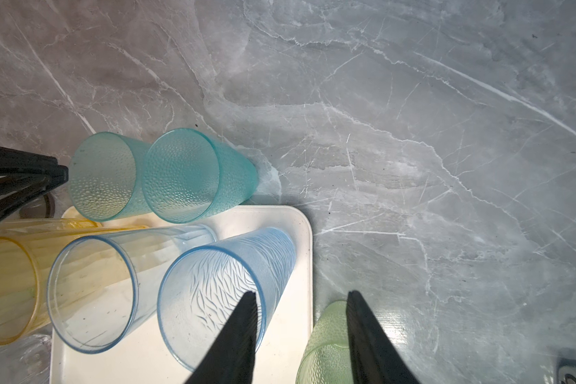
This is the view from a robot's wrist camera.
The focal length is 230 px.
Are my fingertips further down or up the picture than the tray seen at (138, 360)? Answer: In the picture, the fingertips appear further up.
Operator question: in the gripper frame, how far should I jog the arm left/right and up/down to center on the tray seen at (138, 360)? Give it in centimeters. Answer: The gripper should go 23.1 cm left and 28.0 cm down.
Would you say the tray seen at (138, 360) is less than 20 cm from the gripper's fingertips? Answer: No
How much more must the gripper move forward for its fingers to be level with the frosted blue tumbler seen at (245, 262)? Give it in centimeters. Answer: I'd say 5.6 cm.
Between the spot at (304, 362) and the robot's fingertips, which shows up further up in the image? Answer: The robot's fingertips are further up in the image.
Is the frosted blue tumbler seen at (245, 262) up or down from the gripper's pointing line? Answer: Shift down.
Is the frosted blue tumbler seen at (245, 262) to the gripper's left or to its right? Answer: Left, as far as I can tell.
